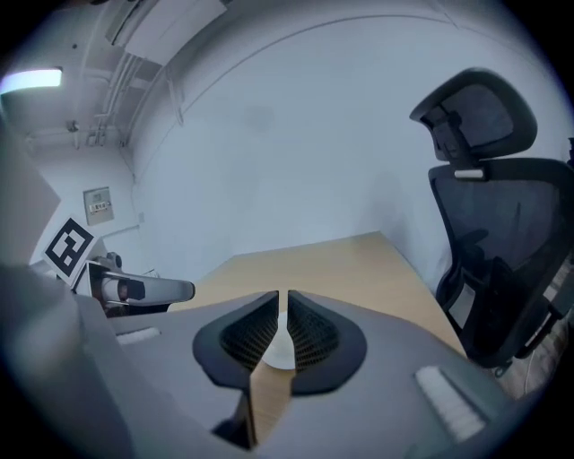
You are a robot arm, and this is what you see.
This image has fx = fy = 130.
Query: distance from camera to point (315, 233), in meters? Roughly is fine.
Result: It's about 0.70 m away.
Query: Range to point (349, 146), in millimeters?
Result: 538 mm.
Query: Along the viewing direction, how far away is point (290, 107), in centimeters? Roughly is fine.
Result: It's roughly 58 cm from the lens.
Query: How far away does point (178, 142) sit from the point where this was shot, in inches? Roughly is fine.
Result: About 36 in from the camera.
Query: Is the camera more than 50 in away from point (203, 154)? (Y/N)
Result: N
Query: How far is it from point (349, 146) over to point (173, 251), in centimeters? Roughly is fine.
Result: I get 185 cm.
